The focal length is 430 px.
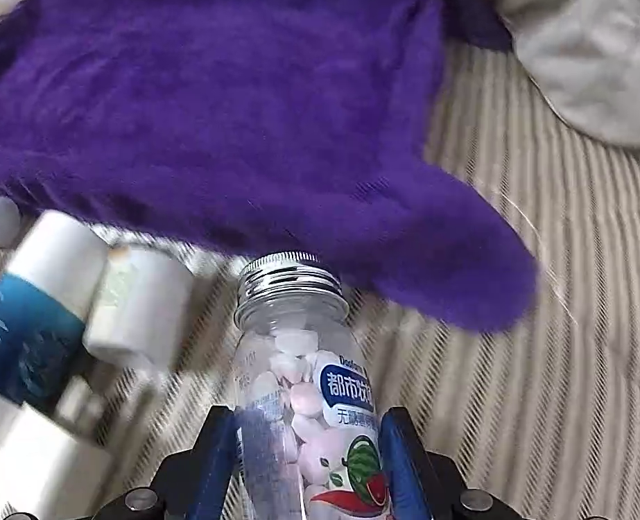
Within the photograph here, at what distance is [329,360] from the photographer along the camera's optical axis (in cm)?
10.4

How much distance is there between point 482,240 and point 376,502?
78 millimetres

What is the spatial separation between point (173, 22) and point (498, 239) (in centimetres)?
25.4

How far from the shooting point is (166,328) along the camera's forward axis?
0.119 meters

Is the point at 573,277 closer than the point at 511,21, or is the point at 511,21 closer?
the point at 573,277

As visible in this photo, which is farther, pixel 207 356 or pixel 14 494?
pixel 207 356

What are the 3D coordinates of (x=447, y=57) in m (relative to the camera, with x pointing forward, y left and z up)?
(0.232, -0.077, 0.125)

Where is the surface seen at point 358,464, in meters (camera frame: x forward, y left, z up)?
(0.088, -0.009, -0.046)

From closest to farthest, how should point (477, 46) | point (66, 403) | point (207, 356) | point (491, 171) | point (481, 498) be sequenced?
1. point (481, 498)
2. point (66, 403)
3. point (207, 356)
4. point (491, 171)
5. point (477, 46)

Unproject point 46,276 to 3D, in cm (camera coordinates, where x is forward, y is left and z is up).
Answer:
(11.2, 8.4, -0.3)

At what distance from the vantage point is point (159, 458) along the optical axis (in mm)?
113

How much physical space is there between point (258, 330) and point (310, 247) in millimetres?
29

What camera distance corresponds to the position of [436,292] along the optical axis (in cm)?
12.9

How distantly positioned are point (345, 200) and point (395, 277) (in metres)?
0.029

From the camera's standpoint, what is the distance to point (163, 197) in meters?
0.125

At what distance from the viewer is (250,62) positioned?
0.700 feet

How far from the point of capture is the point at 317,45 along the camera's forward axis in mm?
220

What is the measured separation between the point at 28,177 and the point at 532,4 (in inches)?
9.97

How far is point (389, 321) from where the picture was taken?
0.138m

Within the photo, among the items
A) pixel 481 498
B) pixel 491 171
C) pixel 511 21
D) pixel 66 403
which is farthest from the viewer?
pixel 511 21

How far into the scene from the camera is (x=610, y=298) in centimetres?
14.5

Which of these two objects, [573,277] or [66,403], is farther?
[573,277]
